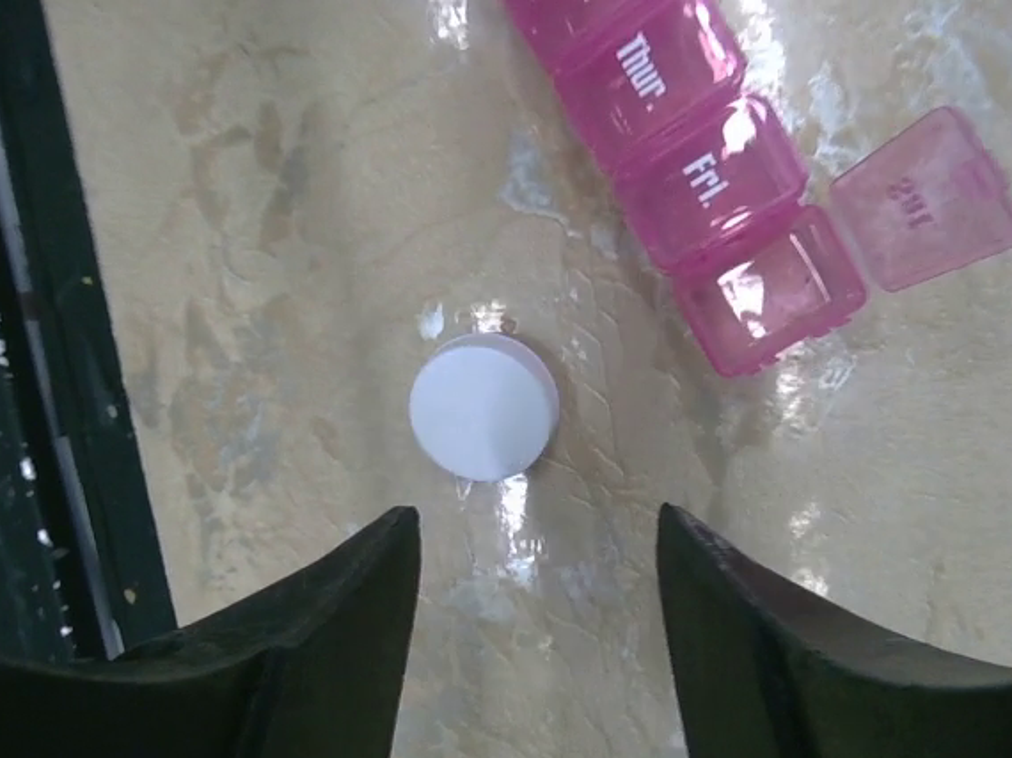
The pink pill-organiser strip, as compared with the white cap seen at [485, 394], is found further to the right in the image.
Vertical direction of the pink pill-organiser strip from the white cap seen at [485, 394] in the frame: up
